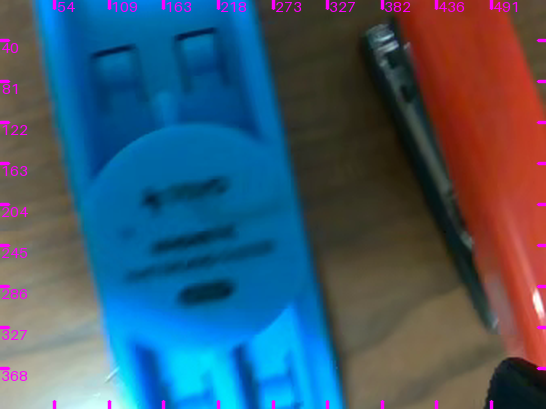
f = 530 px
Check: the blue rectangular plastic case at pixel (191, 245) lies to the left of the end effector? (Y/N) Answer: Y.
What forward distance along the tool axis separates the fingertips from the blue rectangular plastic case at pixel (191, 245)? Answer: 3.6 cm.
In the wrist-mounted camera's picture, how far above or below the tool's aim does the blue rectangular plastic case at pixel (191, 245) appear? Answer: Up by 1.3 cm.
